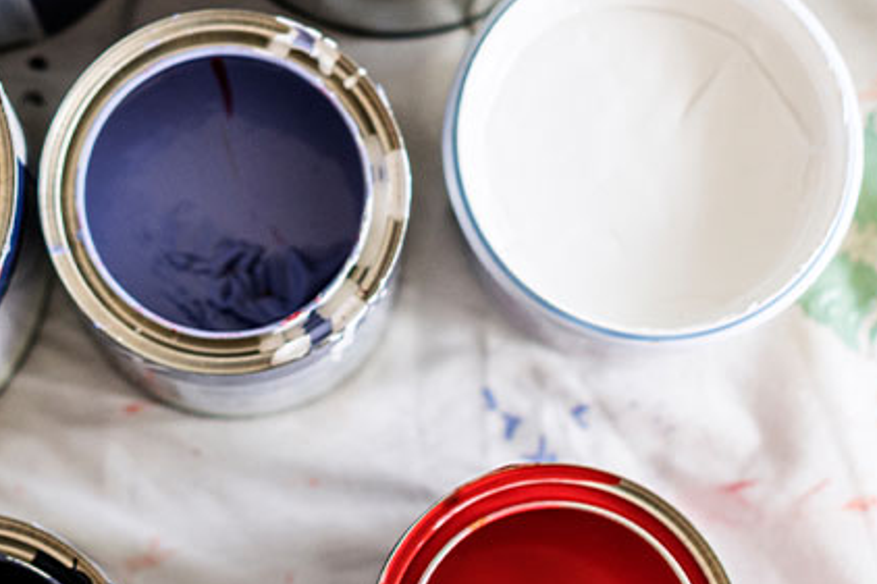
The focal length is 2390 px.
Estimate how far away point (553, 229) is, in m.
0.703
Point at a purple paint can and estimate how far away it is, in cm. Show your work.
Pixel: (227, 210)
Opposite edges: (194, 17), (262, 410)
Size in pixels = sqrt((262 - 194)**2 + (410 - 17)**2) = 399 px
Real size ~ 11.7 cm
Depth = focal length * real size / size in pixels = 2390 * 11.7 / 399 = 70.1 cm
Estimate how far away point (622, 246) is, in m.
0.701
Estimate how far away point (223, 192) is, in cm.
71.1
